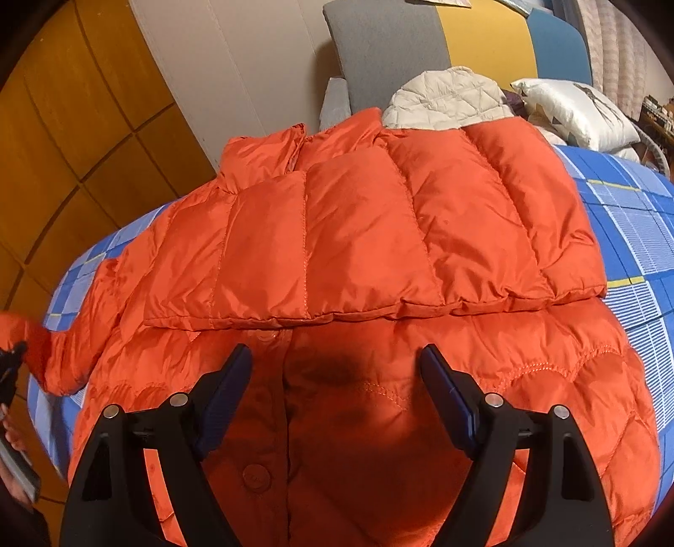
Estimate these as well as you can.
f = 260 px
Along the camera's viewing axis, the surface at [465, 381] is 8.1 cm out.
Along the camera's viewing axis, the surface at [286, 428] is 11.7 cm out.
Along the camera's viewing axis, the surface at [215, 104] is 105.6 cm out.
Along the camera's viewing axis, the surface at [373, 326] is 13.7 cm out.
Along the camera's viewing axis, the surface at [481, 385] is 10.4 cm out.
